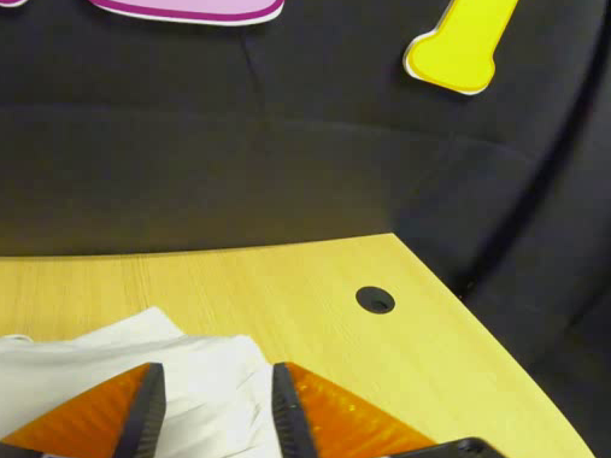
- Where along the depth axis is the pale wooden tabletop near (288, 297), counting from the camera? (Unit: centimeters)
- That's 45.1 cm.
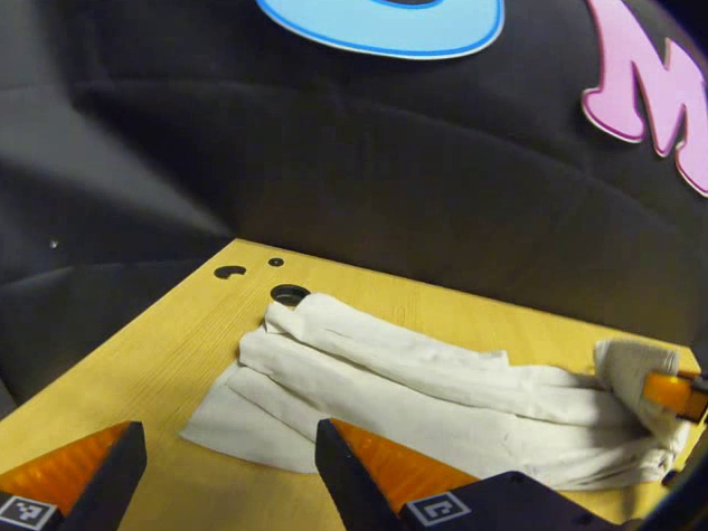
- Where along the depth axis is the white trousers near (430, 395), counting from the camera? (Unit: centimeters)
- That's 33.6 cm.
